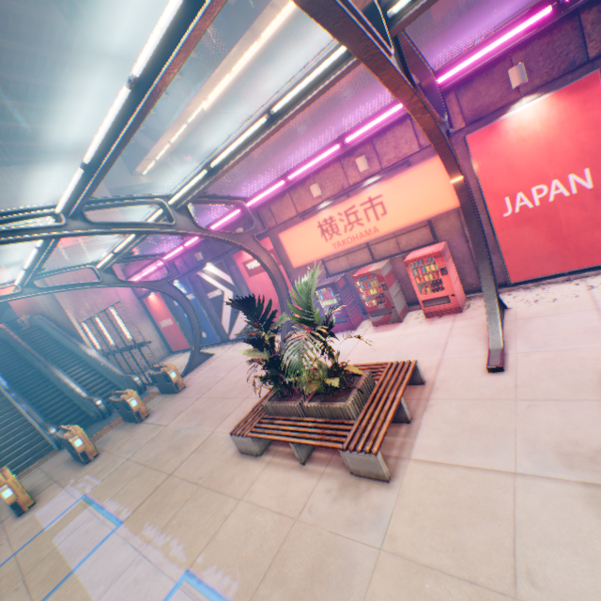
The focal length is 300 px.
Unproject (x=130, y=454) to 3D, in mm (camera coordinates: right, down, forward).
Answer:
(-5641, 5113, 9945)

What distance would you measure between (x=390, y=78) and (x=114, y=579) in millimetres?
9844

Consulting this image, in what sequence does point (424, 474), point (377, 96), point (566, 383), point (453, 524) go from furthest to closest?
point (377, 96)
point (566, 383)
point (424, 474)
point (453, 524)

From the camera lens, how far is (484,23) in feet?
23.1

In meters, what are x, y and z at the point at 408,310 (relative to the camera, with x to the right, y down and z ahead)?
(3.94, 0.36, 10.92)

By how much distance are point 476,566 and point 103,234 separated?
9586 mm

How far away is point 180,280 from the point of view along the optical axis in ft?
59.7

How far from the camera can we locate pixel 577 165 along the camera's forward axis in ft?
23.3

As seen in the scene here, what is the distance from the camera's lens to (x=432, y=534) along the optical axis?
388 centimetres

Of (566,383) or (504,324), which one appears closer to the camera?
(566,383)

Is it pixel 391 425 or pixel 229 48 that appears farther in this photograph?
pixel 229 48

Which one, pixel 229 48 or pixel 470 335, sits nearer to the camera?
pixel 470 335

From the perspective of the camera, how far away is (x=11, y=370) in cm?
1811

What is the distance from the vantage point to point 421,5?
442 centimetres

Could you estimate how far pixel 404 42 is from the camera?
220 inches

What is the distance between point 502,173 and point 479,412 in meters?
6.27

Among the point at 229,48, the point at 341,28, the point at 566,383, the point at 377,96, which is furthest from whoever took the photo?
the point at 229,48

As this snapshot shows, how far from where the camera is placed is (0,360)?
18734 mm

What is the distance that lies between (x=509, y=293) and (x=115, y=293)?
2268 centimetres

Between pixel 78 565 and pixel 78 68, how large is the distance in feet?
62.3

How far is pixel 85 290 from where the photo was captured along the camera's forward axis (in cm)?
1978

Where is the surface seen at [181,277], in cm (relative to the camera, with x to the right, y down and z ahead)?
(-712, -138, 1802)

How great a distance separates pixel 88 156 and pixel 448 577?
26.6 ft
